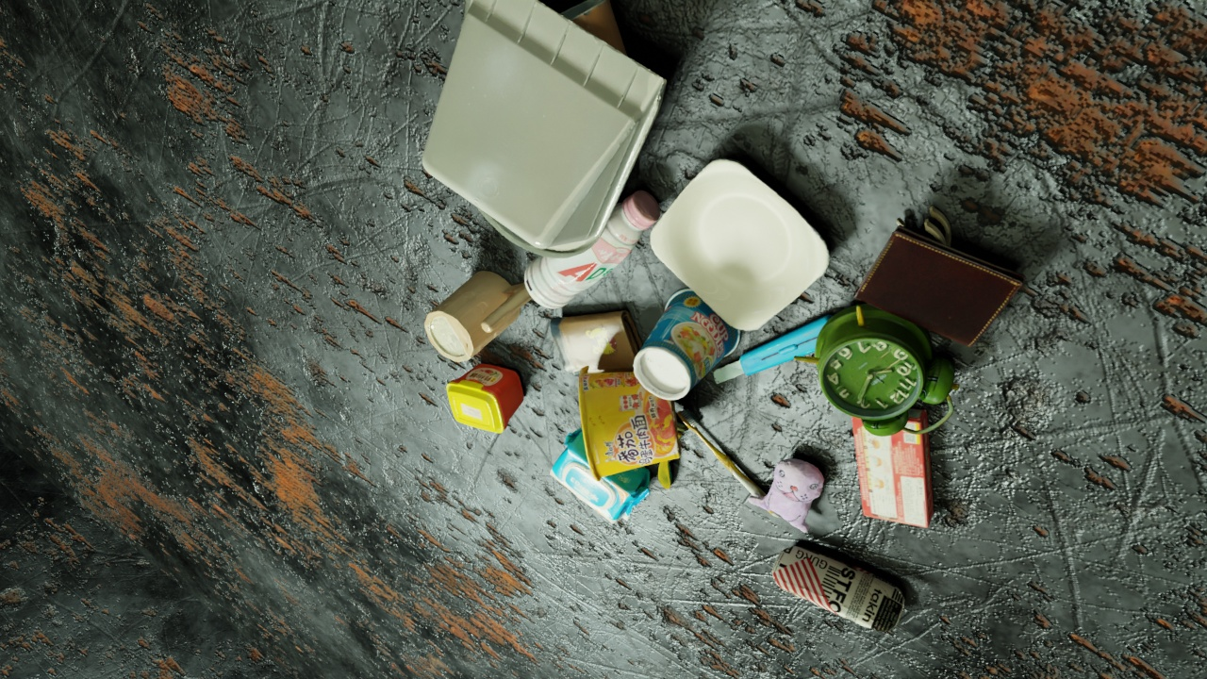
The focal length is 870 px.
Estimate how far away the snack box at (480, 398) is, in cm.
124.3
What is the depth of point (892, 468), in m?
0.962
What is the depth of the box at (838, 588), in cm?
110.8
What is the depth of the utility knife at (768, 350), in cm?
97.9
